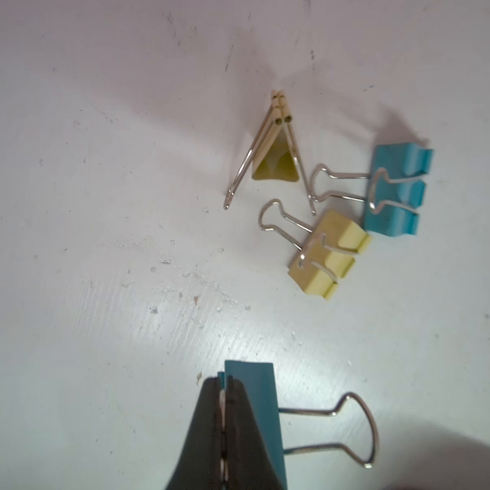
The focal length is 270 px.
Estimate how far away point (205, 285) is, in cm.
20.8
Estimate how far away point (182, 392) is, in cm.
22.8
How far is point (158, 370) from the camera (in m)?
0.23
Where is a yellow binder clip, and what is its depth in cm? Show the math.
Pixel: (323, 261)
Edges: (261, 208), (348, 270)
Apparent size = sqrt((348 - 261)^2 + (270 - 208)^2) = 107 px
True size: about 7.2 cm
Distance from the camera = focal length * true size / apparent size = 270 * 7.2 / 107 = 18.2 cm
